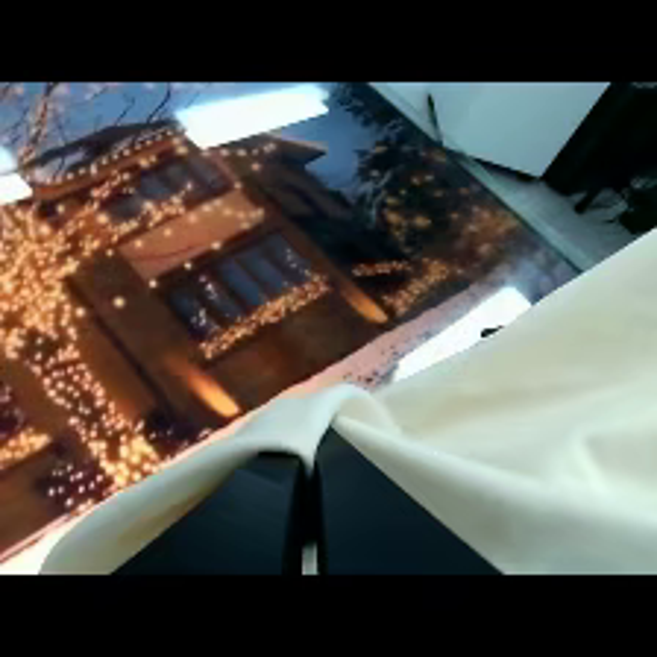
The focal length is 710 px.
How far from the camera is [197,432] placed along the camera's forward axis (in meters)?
0.67

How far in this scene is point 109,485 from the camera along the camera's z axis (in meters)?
0.61

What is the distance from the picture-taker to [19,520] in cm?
57.0

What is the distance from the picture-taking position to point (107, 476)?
2.026 ft
